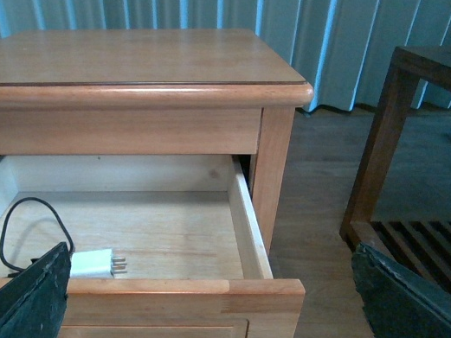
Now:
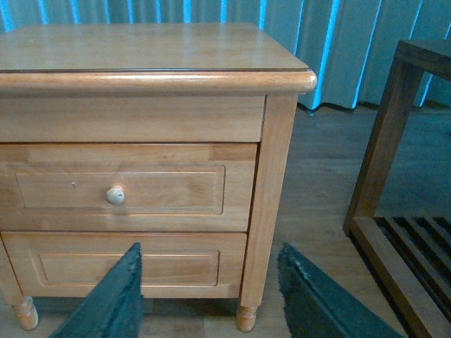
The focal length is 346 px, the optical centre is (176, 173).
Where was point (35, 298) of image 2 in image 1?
hidden
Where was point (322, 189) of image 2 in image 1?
[319, 193]
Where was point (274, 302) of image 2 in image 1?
hidden
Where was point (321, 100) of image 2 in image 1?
[318, 102]
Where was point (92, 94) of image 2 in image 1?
[86, 107]
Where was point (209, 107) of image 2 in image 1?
[205, 120]
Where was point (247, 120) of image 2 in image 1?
[243, 133]
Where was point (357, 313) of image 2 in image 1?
on the gripper
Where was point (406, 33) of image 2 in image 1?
[403, 34]
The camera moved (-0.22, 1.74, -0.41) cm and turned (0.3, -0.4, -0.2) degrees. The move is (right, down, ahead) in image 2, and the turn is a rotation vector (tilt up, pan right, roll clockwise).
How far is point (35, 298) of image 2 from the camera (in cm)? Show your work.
Match in image 1: hidden, so can't triangulate
Depth by eye ≈ 71.6 cm
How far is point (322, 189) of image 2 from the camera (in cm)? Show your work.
Match in image 1: (319, 193)
Lens distortion: small
Without the rotation = (319, 193) rotated by (-0.3, 0.4, 0.2) degrees = (322, 195)
Shift in y = 195 − 189 = 6 px, too small to triangulate
Depth by eye ≈ 105.0 cm
